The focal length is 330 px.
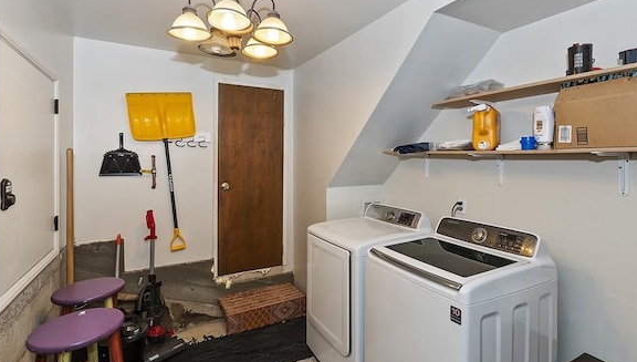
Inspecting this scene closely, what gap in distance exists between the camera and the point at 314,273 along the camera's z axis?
234cm

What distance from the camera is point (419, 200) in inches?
108

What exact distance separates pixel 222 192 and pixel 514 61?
2.58 m

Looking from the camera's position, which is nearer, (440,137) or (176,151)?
(440,137)

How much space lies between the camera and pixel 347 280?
1.97m

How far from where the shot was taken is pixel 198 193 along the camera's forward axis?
3.16m

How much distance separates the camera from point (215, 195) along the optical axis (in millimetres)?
3220

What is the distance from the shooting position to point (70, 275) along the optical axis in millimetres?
2298

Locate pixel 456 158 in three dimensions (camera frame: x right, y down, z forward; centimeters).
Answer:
(101, -16, 243)

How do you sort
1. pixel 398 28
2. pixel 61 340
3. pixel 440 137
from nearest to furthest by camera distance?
pixel 61 340, pixel 398 28, pixel 440 137

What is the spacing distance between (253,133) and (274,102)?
1.32 ft

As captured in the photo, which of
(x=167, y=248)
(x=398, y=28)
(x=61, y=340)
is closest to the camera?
(x=61, y=340)

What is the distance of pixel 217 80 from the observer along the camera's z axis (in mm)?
3206

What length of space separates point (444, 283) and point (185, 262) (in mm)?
2474

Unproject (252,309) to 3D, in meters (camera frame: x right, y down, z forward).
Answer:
(-0.56, 1.10, 2.86)

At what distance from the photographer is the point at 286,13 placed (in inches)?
87.8

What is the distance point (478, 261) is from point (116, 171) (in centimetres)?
280

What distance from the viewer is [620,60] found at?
1.46 m

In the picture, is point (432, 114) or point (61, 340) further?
point (432, 114)

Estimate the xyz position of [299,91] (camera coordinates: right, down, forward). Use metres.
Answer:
(-0.19, -0.91, 3.42)

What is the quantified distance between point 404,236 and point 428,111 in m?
1.02

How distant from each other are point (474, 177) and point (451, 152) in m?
0.31

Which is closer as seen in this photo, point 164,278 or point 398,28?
point 398,28
